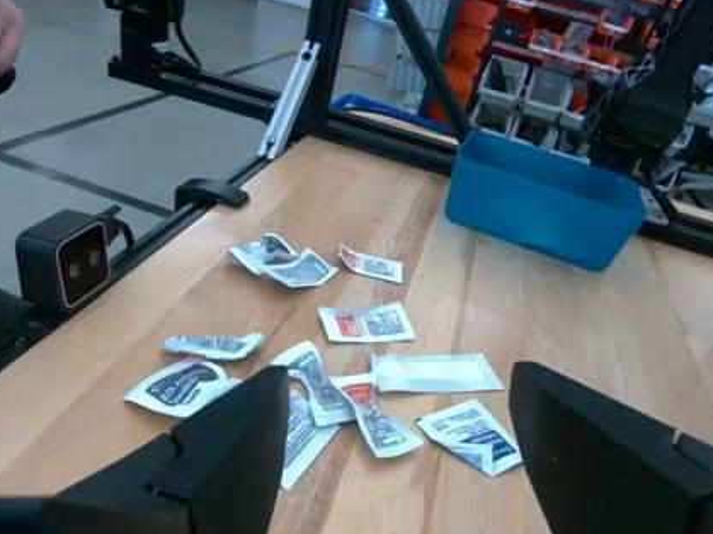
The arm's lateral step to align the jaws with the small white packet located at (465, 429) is 2.2 inches right.
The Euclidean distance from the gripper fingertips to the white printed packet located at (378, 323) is 11.0 inches.
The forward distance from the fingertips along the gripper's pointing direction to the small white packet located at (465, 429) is 6.9 inches.
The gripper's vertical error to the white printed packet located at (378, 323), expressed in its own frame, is 4.1 inches down.
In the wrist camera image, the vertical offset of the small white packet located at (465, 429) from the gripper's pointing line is 5.2 inches down.
